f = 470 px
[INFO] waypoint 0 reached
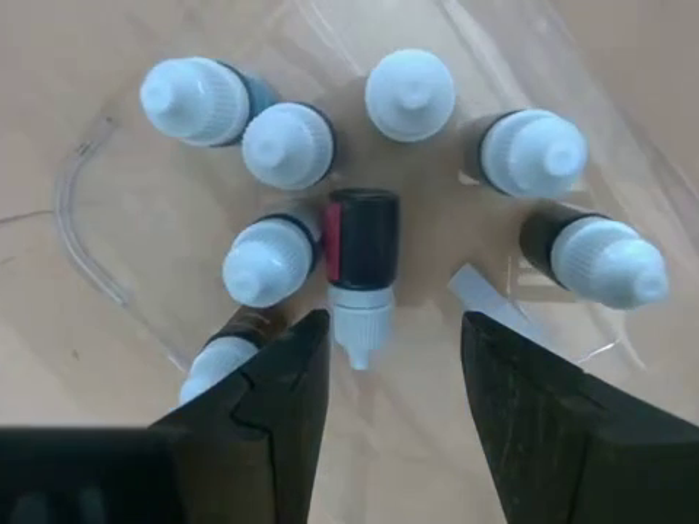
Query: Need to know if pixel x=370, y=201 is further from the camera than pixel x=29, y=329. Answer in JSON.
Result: {"value": false}
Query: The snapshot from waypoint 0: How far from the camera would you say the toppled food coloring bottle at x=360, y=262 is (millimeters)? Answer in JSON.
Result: {"value_mm": 116}
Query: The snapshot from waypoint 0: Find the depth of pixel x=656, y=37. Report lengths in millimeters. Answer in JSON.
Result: {"value_mm": 115}
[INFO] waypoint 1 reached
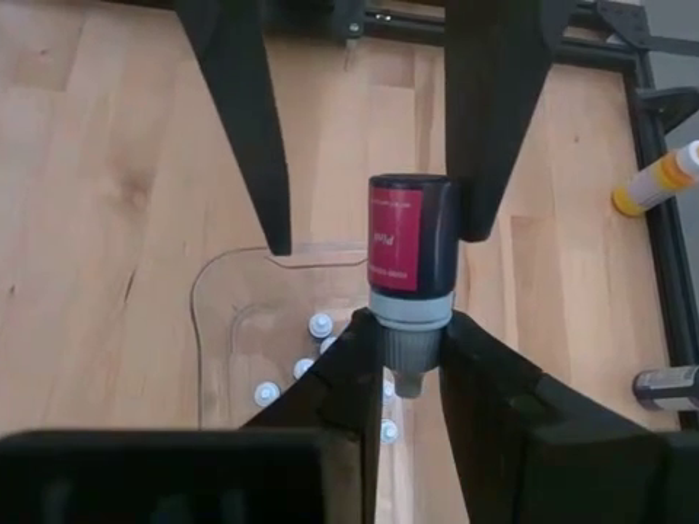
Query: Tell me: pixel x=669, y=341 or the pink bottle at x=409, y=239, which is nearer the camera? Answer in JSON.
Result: {"value": "pink bottle at x=409, y=239"}
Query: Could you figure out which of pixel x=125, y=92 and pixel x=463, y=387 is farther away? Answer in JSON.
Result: {"value": "pixel x=125, y=92"}
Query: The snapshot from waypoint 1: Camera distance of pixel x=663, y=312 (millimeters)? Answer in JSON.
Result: {"value_mm": 443}
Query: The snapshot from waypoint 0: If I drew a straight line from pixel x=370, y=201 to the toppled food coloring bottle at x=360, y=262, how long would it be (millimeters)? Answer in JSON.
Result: {"value_mm": 15}
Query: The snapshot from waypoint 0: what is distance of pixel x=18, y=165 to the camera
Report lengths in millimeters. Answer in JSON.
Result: {"value_mm": 141}
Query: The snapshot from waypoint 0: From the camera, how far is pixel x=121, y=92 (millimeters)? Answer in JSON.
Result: {"value_mm": 132}
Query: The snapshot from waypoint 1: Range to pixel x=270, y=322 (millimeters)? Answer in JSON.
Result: {"value_mm": 396}
